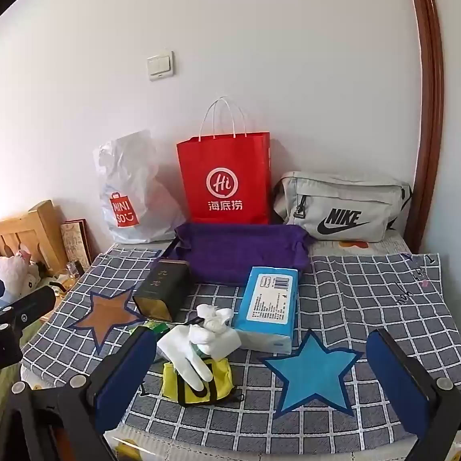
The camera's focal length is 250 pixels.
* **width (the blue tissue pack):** 90 mm.
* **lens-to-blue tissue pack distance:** 374 mm.
